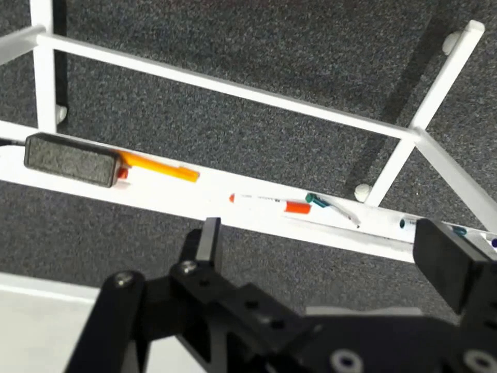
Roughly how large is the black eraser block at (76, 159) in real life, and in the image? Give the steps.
Real size ≈ 13.2 cm
Edges: (25, 147), (118, 170)
Size in pixels = √((118 - 25)² + (170 - 147)²) = 96 px
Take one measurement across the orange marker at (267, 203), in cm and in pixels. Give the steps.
Real size ≈ 13.7 cm
Edges: (229, 199), (310, 208)
Size in pixels = √((310 - 229)² + (208 - 199)²) = 81 px
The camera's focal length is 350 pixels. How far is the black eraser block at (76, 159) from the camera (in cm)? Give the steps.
Depth = focal length × real size / size in pixels = 350 × 13.2 / 96 = 48.1 cm
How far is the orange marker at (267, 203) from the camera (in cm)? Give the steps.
Depth = focal length × real size / size in pixels = 350 × 13.7 / 81 = 59.2 cm
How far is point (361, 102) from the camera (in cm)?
132.4
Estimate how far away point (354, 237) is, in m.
0.638
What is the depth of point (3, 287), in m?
0.374
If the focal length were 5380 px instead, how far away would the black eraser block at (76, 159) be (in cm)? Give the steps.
Depth = focal length × real size / size in pixels = 5380 × 13.2 / 96 = 739.8 cm
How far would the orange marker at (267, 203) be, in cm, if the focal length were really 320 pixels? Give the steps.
Depth = focal length × real size / size in pixels = 320 × 13.7 / 81 = 54.1 cm
